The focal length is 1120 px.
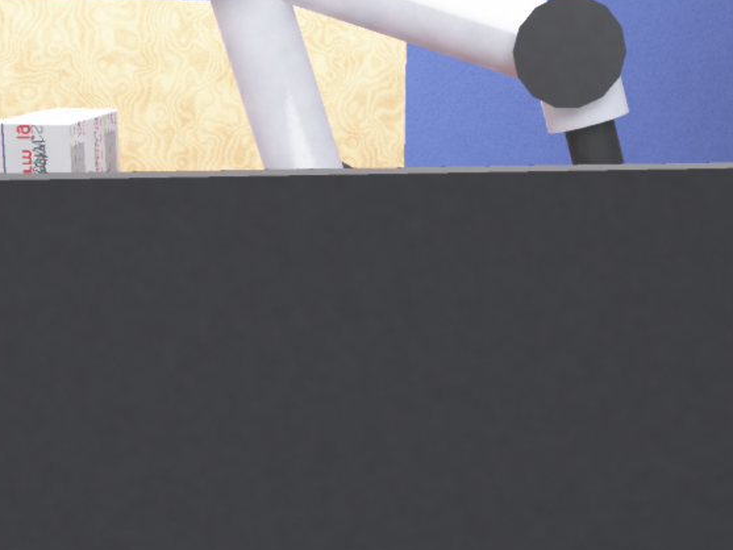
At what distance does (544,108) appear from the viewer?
1099 millimetres

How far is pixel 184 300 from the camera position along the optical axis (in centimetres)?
35.7

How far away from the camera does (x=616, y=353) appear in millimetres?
402

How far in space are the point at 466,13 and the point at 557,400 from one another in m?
0.734

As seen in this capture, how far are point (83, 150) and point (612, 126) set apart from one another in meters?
0.531

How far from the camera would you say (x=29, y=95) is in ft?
5.392

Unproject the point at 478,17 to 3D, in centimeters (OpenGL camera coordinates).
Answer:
(10.7, 24.5, -107.0)

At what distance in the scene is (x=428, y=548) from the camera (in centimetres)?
39.7

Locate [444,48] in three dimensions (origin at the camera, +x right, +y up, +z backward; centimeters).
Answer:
(7.6, 22.3, -109.9)

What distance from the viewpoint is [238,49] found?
1137 mm

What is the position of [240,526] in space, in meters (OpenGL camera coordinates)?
(-0.043, -0.085, -0.377)

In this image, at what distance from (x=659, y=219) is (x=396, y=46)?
1.420 meters

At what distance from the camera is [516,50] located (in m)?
1.048

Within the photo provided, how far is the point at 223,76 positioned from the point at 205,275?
4.584ft

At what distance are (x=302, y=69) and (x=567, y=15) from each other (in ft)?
0.911

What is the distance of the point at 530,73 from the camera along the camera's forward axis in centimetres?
104.9

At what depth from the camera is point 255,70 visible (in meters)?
1.135
